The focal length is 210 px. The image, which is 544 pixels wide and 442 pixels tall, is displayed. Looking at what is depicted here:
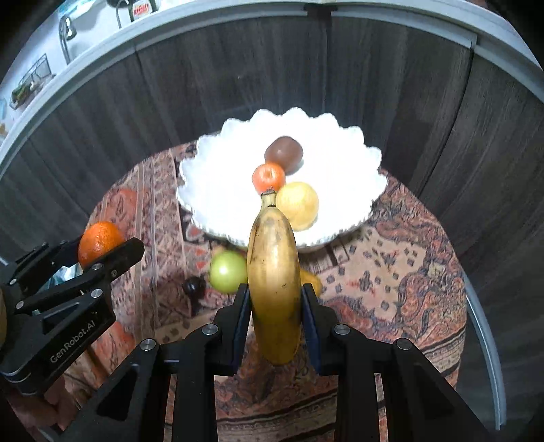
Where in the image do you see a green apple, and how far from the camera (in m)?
(226, 271), 0.211 m

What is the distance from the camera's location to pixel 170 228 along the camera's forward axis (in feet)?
0.987

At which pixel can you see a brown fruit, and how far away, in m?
(284, 154), 0.302 m

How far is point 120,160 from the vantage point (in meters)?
0.457

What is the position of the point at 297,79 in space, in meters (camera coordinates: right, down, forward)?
(0.065, -0.374, 0.464)

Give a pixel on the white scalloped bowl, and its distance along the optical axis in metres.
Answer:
(217, 177), 0.324 metres

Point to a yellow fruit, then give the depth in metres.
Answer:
[299, 204], 0.232 metres

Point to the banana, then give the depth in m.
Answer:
(274, 279), 0.100 m

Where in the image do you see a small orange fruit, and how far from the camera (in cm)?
(268, 177), 28.3 cm

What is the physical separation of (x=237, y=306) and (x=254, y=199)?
230 mm

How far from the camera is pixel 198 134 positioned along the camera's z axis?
0.507m

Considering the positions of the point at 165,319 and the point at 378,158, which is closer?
the point at 165,319

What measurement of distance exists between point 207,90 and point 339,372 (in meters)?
0.546

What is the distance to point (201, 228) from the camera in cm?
21.1

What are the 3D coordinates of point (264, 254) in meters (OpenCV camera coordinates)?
(-0.004, 0.017, 0.105)

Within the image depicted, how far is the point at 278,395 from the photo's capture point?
0.160 meters

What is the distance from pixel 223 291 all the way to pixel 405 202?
0.938 feet

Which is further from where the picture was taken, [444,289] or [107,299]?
[444,289]

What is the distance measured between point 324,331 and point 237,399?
174 mm

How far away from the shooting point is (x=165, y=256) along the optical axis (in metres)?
0.272

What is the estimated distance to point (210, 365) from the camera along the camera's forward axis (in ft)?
0.192

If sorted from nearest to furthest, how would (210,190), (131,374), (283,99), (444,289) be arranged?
(131,374), (444,289), (210,190), (283,99)

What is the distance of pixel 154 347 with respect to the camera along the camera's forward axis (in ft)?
0.193
